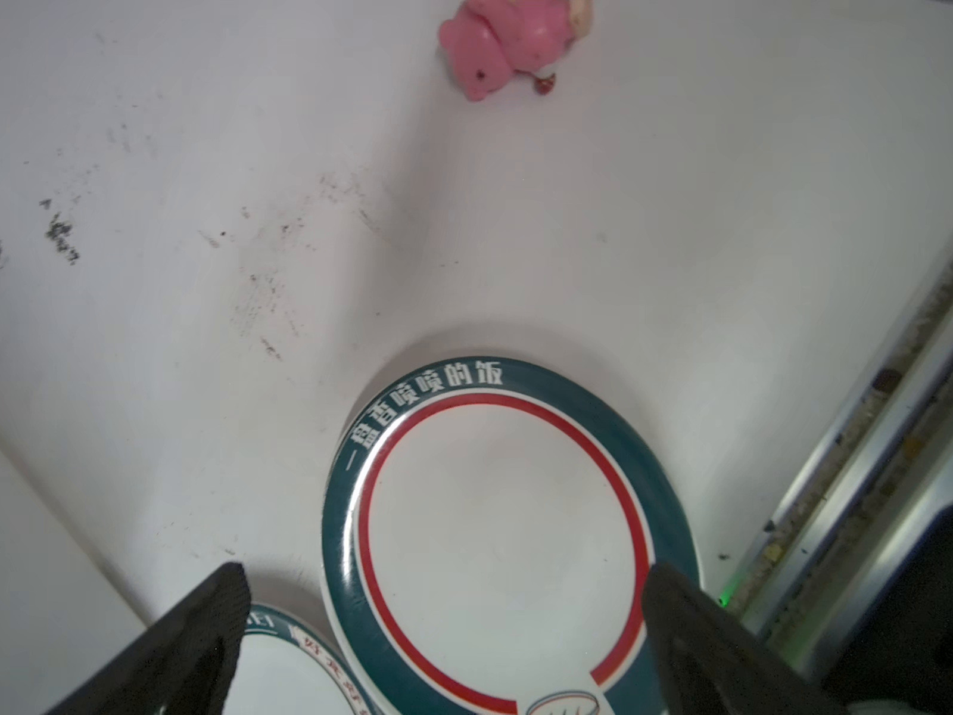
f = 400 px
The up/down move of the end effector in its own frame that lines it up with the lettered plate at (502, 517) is 7 cm down.
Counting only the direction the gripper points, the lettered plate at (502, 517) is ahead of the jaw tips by 8 cm.
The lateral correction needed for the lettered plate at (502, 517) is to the right.
